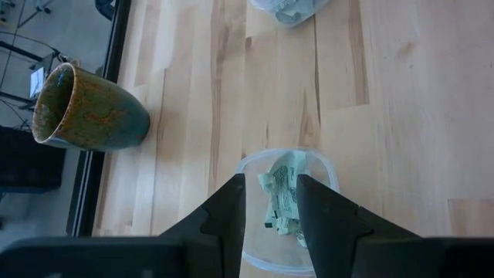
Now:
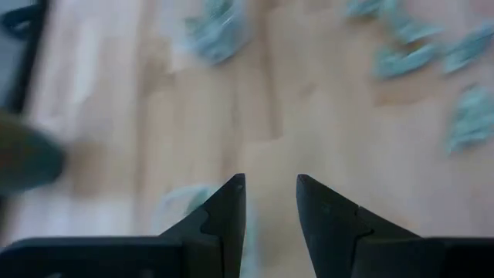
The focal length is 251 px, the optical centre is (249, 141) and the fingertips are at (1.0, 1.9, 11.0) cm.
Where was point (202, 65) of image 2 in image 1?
[280, 28]
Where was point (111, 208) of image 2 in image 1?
[191, 169]
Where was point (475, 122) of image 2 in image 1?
out of view
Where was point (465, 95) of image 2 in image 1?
out of view
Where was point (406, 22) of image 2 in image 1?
out of view
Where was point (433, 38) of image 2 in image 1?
out of view
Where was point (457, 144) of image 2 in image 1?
out of view
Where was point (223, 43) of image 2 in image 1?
[303, 3]
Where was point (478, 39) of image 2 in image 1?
out of view
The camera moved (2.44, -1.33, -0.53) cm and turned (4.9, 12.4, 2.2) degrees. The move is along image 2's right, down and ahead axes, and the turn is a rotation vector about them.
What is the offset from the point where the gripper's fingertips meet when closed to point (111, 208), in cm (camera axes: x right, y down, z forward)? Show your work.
Match in image 1: (191, 169)
Lens distortion: small, but there's too little parallax to triangulate reliably
Depth by eye ≈ 28.1 cm
Right of the camera ≈ -15.6 cm
Down from the camera ≈ 7.6 cm
From the fingertips = (right, down, depth) - fingertips = (-15.6, 7.6, 28.1) - (1.0, 1.9, 11.0) = (-16.6, 5.7, 17.1) cm
Would closing now pinch that exact spot? no
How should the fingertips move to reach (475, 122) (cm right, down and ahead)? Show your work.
Match in image 1: out of view, so can't triangulate
Depth by eye ≈ 18.6 cm
Right of the camera ≈ 17.0 cm
Down from the camera ≈ -1.4 cm
From the fingertips = (right, down, depth) - fingertips = (17.0, -1.4, 18.6) - (1.0, 1.9, 11.0) = (16.0, -3.3, 7.6) cm
Would closing now pinch that exact spot? no
